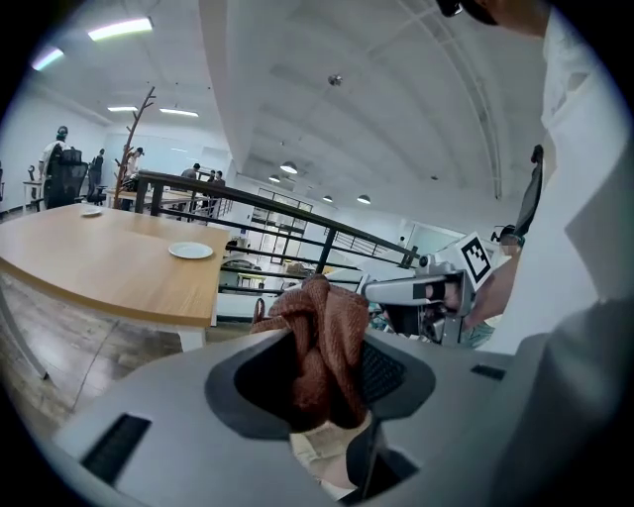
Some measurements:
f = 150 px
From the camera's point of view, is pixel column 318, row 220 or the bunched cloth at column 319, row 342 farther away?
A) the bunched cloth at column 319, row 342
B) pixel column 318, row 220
B)

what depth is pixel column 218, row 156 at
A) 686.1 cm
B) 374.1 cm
B)

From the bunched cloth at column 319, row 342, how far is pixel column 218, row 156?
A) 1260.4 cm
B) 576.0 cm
B)

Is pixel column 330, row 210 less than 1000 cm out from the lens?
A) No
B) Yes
B)

